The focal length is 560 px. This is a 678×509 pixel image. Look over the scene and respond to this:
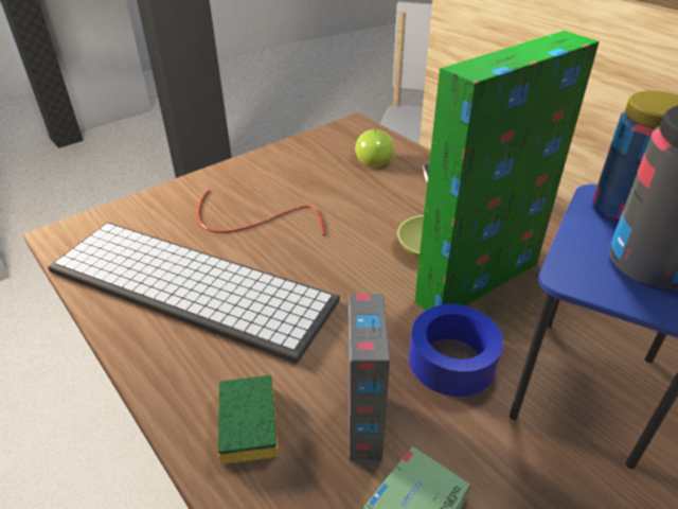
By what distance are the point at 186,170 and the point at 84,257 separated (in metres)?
1.53

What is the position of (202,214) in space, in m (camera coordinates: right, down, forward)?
(-0.239, -0.070, 0.992)

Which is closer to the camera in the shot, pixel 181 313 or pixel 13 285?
pixel 181 313

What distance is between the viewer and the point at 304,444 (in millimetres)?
638

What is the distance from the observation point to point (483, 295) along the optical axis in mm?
825

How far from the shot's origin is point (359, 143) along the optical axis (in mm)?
1083

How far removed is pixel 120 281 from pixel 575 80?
67.2 centimetres

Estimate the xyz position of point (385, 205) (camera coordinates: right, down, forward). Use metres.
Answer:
(0.083, -0.088, 1.012)

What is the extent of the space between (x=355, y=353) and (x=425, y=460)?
16.0cm

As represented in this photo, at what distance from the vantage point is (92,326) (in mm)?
784

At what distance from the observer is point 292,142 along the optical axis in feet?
3.93

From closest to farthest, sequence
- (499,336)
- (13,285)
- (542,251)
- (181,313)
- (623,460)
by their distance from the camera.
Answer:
(623,460)
(499,336)
(181,313)
(542,251)
(13,285)

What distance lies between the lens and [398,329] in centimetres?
77.6

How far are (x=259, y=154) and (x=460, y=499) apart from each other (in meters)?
0.80

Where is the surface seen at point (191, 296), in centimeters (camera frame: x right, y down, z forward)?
(-21.1, 6.0, 80.5)

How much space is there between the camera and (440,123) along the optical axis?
0.63 meters

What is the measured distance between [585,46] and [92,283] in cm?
73.1

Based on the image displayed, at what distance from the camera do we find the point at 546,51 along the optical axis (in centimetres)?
63.8

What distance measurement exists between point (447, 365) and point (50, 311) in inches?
70.57

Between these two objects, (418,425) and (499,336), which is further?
(499,336)

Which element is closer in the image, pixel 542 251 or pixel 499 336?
pixel 499 336

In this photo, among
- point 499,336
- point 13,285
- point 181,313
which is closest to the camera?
point 499,336

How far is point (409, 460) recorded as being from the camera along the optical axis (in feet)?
1.94
